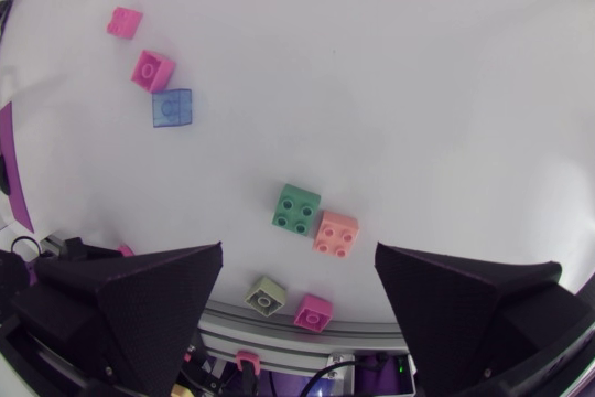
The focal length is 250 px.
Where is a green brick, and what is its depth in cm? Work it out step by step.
Location: (298, 203)
Edge pixels: (278, 203), (315, 216)
Span in the image = sqrt((315 - 278)**2 + (216 - 203)**2) = 39 px
Real span ~ 3.0 cm
Depth = focal length * real span / span in the image = 250 * 3.0 / 39 = 19.2 cm
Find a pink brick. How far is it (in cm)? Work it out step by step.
Location: (337, 233)
Edge pixels: (331, 254), (342, 216)
Span in the image = sqrt((342 - 331)**2 + (254 - 216)**2) = 40 px
Real span ~ 3.4 cm
Depth = focal length * real span / span in the image = 250 * 3.4 / 40 = 21.2 cm
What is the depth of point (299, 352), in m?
0.236
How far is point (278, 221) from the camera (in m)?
0.202
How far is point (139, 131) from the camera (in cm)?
21.7
